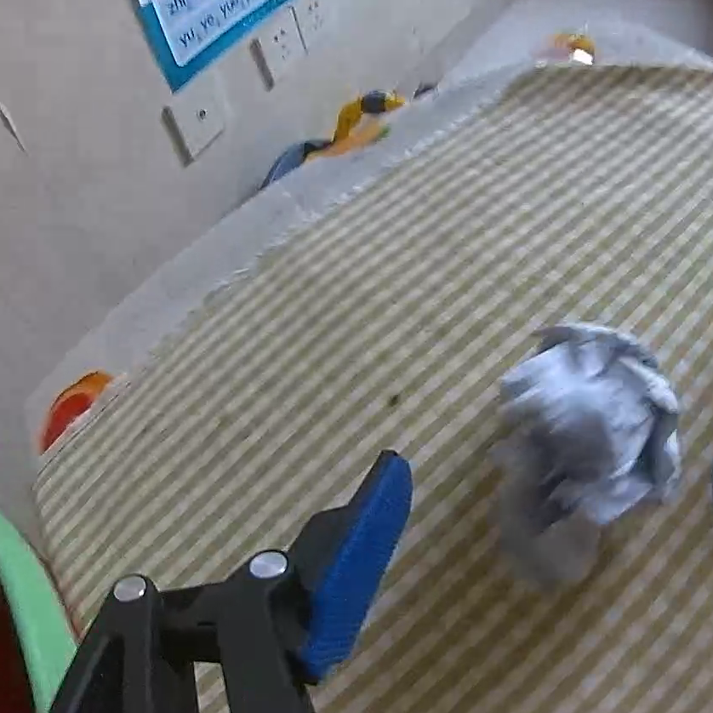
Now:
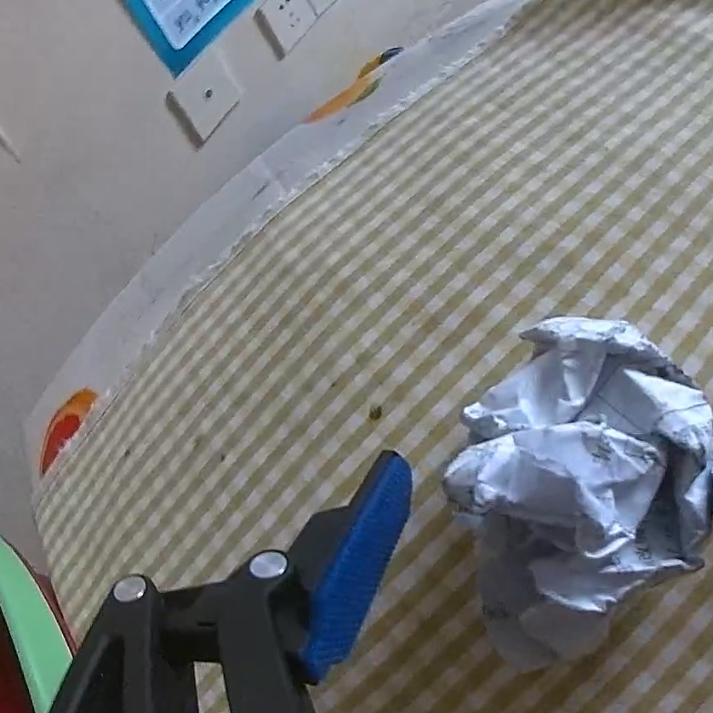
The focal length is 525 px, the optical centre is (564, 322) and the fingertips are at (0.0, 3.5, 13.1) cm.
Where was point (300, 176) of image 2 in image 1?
[320, 203]
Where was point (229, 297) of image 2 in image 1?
[255, 299]
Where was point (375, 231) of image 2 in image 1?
[391, 255]
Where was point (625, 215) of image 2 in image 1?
[597, 258]
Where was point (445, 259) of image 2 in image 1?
[452, 282]
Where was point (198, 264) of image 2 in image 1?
[223, 269]
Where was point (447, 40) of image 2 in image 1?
[449, 97]
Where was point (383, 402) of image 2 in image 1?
[400, 391]
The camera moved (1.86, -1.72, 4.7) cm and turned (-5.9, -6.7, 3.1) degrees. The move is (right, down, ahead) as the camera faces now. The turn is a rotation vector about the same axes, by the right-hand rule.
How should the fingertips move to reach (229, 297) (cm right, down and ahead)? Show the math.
In image 1: (255, 299)
Lens distortion: too large to triangulate
Depth by eye: about 19.3 cm
Right of the camera: about -14.5 cm
Down from the camera: about -1.1 cm
From the fingertips = (right, down, depth) - fingertips = (-14.5, -1.1, 19.3) - (0.0, 3.5, 13.1) = (-14.5, -4.6, 6.2) cm
Between the fingers? no
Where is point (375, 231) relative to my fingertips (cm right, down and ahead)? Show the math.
In image 1: (391, 255)
Lens distortion: small
Corrected for the turn = (391, 255) rotated by (5.9, 6.7, -3.1) degrees = (450, 210)
Parallax in x = 450 - 375 = 75 px
Pixels from centre = 450 - 564 = -114 px
Depth = (focal length * move right - pixels from centre * move ahead) / parallax = (525 * 1.86 - (-114) * 4.7) / 75 = (976.5 - (-535.8)) / 75 = 1512.3 / 75 = 20.2 cm
Right of the camera: about -7.7 cm
Down from the camera: about -3.7 cm
From the fingertips = (right, down, depth) - fingertips = (-7.7, -3.7, 20.2) - (0.0, 3.5, 13.1) = (-7.7, -7.2, 7.1) cm
Between the fingers? no
